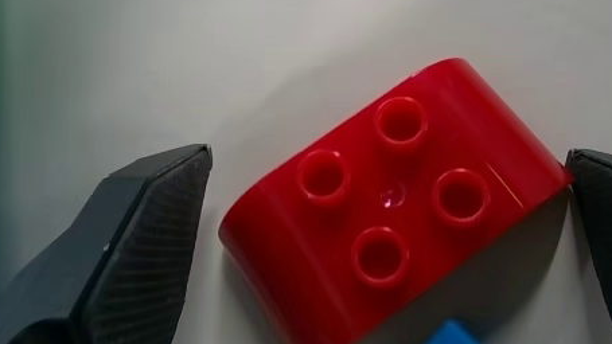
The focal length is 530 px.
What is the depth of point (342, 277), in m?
0.086
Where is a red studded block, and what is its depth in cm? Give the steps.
Location: (343, 234)
Edges: (260, 295), (512, 111)
Apparent span = √((512 - 260)² + (295 - 111)²) = 312 px
True span ≈ 5.6 cm
Distance from the camera = focal length × true span / apparent span = 530 × 5.6 / 312 = 9.5 cm
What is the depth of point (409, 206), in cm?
8.9
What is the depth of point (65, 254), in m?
0.062
